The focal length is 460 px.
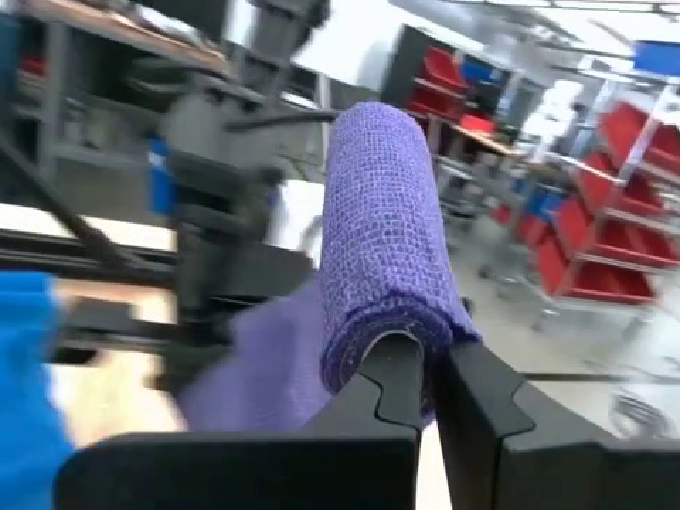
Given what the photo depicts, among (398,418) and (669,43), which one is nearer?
(398,418)

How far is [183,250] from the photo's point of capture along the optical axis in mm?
313

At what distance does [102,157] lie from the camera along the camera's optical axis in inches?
91.15

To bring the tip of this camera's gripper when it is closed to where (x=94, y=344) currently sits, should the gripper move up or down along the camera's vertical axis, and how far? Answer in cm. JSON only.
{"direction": "down", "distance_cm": 3.3}

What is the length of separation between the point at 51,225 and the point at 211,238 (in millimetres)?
469

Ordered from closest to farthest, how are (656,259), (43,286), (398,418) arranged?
(398,418)
(43,286)
(656,259)

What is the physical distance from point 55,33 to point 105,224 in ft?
5.71

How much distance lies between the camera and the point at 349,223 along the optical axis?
4.59 inches

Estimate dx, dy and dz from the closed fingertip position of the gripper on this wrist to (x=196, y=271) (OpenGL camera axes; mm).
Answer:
(-112, 8, -194)

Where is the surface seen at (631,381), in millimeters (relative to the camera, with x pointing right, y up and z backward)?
(1843, -805, -2717)

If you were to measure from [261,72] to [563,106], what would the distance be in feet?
10.95

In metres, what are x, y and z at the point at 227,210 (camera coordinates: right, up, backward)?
(-0.074, 0.030, -0.312)

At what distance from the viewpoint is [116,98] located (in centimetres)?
285.3

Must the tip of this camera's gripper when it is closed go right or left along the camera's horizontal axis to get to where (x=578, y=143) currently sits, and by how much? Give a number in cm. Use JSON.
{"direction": "right", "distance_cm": 166.3}

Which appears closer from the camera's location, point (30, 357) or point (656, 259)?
point (30, 357)

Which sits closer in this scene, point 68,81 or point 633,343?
point 68,81

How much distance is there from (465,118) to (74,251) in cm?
404.3

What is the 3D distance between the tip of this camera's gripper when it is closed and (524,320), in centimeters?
321.2

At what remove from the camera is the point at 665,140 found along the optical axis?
8.881ft

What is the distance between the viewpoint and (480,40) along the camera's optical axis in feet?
15.39

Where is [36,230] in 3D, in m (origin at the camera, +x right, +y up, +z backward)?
(-0.399, 0.033, -0.641)

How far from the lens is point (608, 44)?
13.567 ft

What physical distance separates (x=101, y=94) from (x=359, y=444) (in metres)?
3.27

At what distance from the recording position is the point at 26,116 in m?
2.25

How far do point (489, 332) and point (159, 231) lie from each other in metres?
2.38

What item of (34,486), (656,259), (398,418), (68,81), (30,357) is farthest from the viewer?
(656,259)

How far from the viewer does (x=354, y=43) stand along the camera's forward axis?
4696 mm
